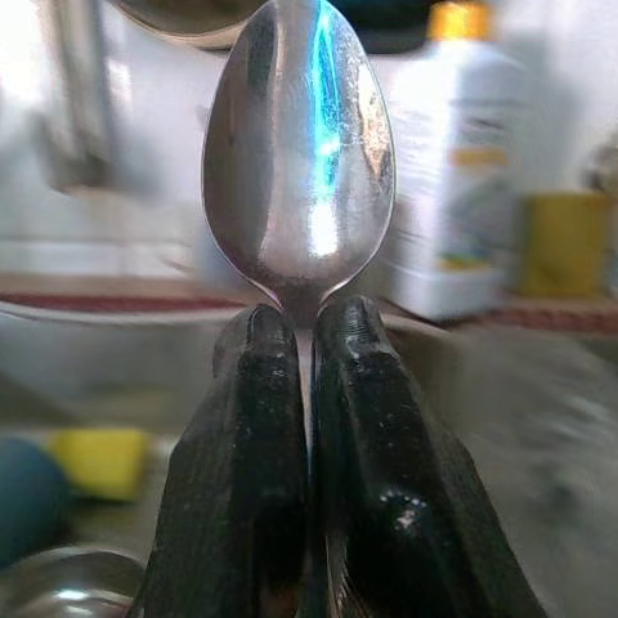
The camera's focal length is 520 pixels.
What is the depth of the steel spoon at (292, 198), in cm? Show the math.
Real size: about 4.2 cm
Edges: (204, 198), (392, 198)
Size in the image = 392 - 204 = 188 px
Distance from the camera = focal length * real size / size in the image = 520 * 4.2 / 188 = 11.6 cm
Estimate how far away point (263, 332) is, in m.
0.090
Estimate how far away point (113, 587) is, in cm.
34.8
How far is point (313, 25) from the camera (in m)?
0.114
